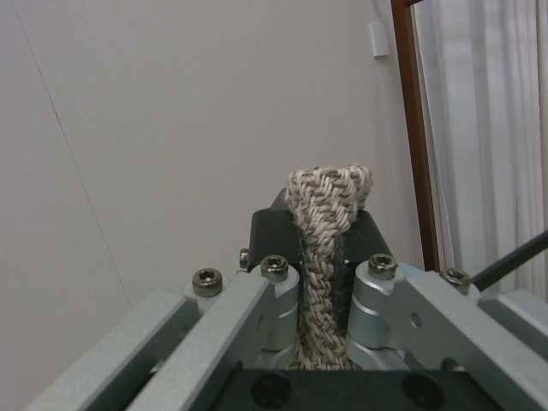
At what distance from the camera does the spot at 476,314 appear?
The depth is 8.6 centimeters.

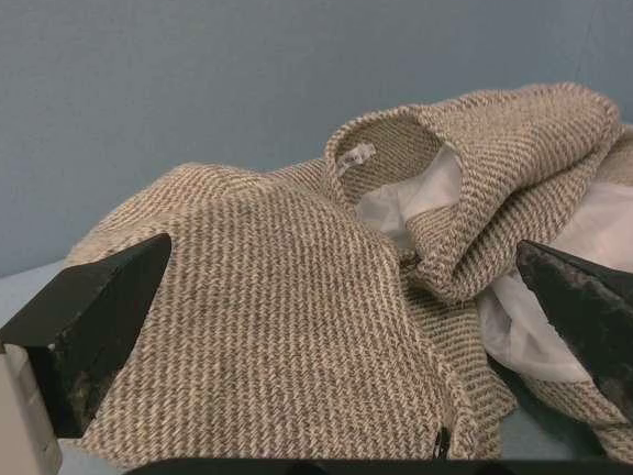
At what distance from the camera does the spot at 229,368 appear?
The depth is 15.4 centimeters.

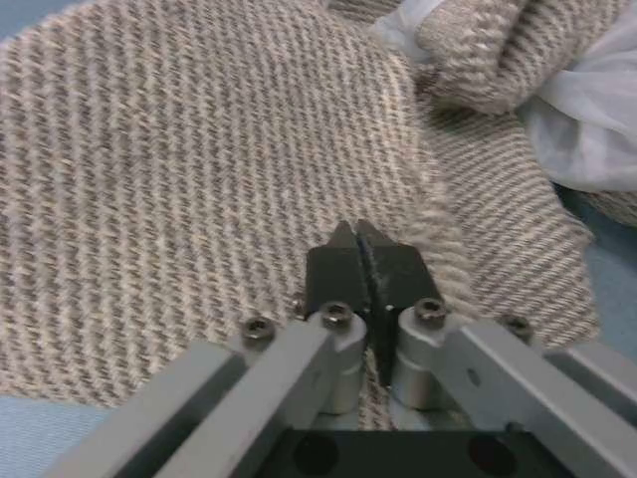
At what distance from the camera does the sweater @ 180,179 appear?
The depth is 10.3 centimeters.

